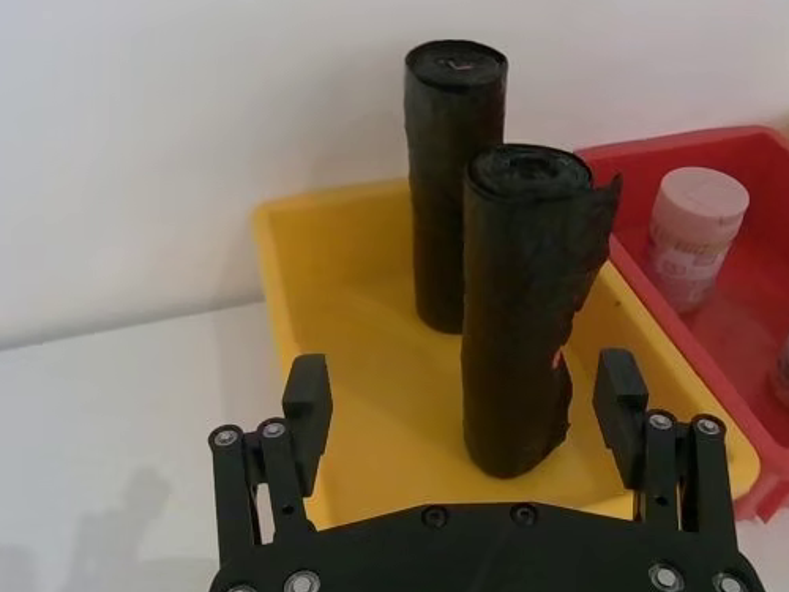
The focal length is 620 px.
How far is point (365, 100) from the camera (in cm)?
33.3
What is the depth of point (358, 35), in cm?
31.0
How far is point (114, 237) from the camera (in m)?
0.33
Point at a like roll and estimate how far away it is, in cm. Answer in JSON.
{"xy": [447, 177], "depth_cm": 29.3}
